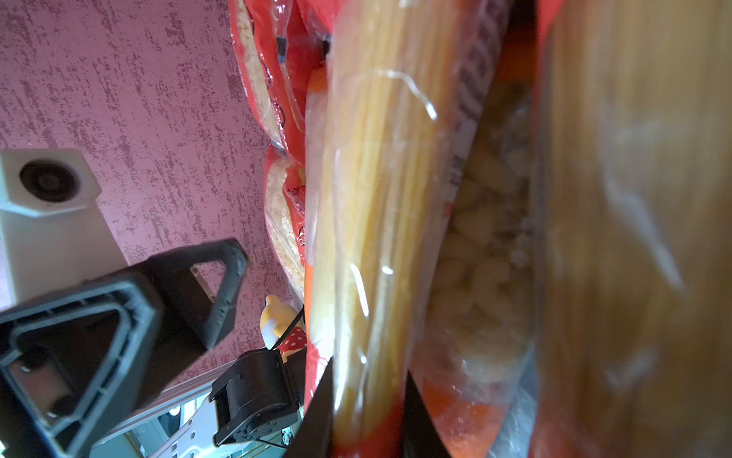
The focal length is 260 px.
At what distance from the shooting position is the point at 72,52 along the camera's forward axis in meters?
0.362

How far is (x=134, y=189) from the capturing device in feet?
1.465

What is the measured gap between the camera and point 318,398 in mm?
72

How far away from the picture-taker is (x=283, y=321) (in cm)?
52.6

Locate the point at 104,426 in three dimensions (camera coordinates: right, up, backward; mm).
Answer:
(-106, -79, -106)

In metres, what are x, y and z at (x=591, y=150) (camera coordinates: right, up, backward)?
(0.046, 0.013, -0.051)

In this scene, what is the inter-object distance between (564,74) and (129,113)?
0.565 metres

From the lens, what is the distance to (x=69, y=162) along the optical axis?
0.146m

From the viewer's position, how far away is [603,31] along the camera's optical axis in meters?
0.045

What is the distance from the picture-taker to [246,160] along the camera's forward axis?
0.520m

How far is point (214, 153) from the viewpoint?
0.489 meters

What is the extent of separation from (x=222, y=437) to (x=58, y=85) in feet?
1.633

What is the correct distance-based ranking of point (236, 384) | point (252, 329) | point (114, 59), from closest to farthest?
point (236, 384) → point (114, 59) → point (252, 329)

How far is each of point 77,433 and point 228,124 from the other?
18.80 inches

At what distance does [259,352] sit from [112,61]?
1.493ft

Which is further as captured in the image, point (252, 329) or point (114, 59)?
point (252, 329)

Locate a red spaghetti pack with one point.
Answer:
[368, 197]

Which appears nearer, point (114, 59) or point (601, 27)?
point (601, 27)
